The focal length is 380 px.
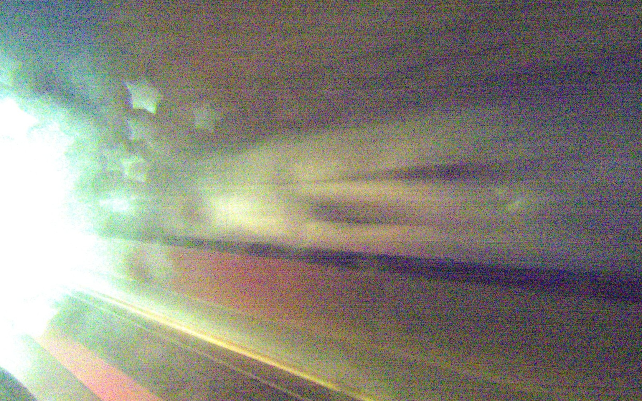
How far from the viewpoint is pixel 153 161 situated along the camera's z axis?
6.53 metres

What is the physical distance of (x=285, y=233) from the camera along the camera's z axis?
14.9 feet

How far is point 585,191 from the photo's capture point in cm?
264

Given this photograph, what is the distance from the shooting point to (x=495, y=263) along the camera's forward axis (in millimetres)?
2998

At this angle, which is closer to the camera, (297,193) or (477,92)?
(477,92)

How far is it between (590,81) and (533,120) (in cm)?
40

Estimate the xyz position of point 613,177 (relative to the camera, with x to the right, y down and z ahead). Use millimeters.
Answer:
(1909, -146, 2517)

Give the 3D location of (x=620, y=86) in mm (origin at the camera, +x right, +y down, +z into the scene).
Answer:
(1915, -713, 2460)

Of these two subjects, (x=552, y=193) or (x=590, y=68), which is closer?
(x=590, y=68)

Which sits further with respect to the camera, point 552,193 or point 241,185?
point 241,185

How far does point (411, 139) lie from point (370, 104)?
0.55m

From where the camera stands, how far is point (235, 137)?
16.7ft

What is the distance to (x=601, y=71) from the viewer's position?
253 cm

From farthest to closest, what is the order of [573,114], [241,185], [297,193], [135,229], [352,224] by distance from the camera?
[135,229] → [241,185] → [297,193] → [352,224] → [573,114]

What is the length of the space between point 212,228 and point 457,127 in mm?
3617

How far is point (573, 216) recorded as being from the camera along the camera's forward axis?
8.82 feet

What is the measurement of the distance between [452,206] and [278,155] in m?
2.15

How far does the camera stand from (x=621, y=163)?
8.17 ft

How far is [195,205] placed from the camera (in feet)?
151

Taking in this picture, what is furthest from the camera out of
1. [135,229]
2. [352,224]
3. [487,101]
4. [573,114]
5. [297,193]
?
[135,229]

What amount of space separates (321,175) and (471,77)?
5.73ft

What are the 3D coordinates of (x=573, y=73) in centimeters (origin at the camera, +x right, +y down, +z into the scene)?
(172, -85, 262)

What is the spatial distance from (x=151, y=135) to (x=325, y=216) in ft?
13.1
